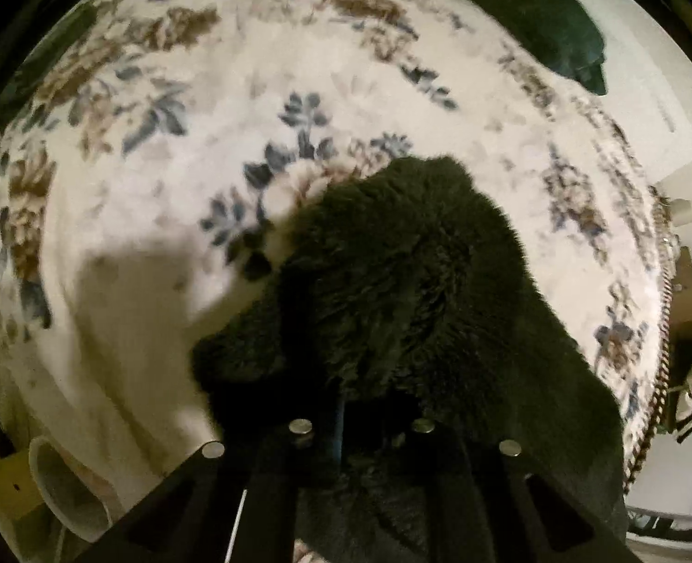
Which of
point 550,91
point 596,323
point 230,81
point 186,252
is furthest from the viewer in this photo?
point 550,91

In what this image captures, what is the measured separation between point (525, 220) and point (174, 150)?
0.33m

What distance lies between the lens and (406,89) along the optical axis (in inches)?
9.57

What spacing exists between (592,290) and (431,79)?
33.7 centimetres

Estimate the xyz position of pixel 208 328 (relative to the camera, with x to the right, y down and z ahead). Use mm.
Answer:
(-83, 27, 154)

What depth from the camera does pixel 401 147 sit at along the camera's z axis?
0.22m

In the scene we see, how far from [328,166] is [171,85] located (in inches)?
7.01

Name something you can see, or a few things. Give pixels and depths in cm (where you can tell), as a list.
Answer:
- pants (402,279)
- bedspread (138,214): 15.2 cm

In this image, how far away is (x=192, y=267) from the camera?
157 mm

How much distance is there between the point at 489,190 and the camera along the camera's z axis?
240 millimetres

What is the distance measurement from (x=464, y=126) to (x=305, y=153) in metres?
0.18

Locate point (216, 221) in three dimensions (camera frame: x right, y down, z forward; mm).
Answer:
(-84, -39, 166)

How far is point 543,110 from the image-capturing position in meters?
0.34

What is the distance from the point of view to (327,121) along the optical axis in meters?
0.21

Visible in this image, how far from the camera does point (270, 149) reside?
0.19m

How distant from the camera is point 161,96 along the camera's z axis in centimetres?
17.0

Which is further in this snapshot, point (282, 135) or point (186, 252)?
point (282, 135)

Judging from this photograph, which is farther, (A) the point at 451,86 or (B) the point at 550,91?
(B) the point at 550,91
